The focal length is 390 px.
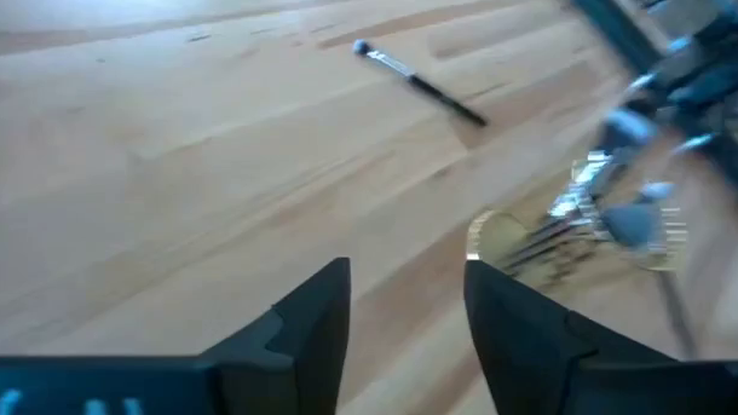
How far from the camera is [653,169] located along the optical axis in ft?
1.471

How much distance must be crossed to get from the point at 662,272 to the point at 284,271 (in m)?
0.370

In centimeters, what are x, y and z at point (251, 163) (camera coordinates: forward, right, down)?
(25.3, -7.5, -2.8)

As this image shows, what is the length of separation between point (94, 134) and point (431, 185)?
220mm

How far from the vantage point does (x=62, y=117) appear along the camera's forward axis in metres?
0.220

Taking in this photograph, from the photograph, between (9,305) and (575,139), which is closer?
(9,305)

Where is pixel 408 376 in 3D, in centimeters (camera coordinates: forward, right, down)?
(23.5, 2.4, 10.3)

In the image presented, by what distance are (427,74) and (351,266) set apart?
20.2 cm

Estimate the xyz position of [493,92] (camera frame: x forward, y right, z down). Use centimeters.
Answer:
(38.5, 12.3, -11.4)

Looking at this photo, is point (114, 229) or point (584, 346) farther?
point (114, 229)

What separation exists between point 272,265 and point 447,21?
0.316m

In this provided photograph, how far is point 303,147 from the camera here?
0.273m

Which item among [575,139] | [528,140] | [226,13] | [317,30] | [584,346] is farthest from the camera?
[575,139]

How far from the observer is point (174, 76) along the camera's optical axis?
10.12 inches

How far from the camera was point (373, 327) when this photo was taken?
0.240m

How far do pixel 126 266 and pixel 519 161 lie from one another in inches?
12.39

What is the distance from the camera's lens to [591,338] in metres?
0.064

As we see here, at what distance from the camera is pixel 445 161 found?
0.322 metres

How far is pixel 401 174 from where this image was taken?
0.975 feet

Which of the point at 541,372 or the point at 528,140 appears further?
the point at 528,140

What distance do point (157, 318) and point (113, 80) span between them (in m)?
0.148

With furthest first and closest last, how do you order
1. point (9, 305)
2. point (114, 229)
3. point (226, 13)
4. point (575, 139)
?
point (575, 139), point (226, 13), point (114, 229), point (9, 305)

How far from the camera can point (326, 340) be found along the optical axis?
0.239 ft
